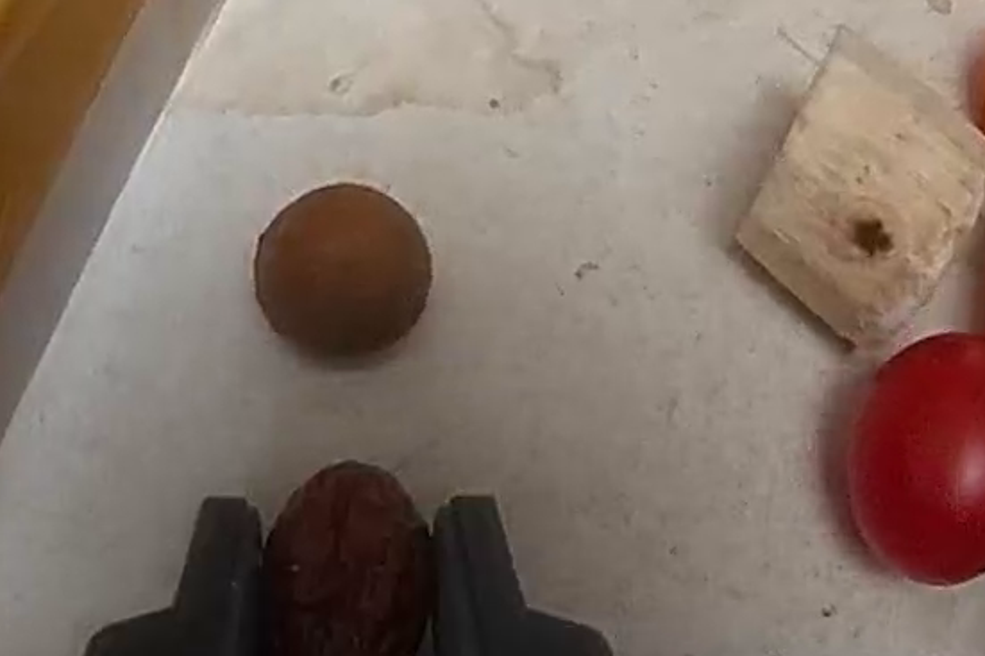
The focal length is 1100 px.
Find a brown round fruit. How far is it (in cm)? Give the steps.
Position in the image: (342, 270)
Endpoints: (261, 314), (422, 233)
Size in the image = √((422 − 261)² + (314 − 233)²) = 180 px
Physical size ≈ 2.1 cm
Depth = focal length × physical size ÷ size in the image = 1100 × 2.1 ÷ 180 = 12.8 cm
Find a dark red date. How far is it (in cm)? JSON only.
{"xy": [345, 596], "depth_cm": 11.2}
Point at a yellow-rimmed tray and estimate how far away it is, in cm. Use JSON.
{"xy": [38, 20], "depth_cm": 11.5}
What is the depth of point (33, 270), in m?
0.129
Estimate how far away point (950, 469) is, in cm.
11.5
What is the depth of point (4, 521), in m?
0.126
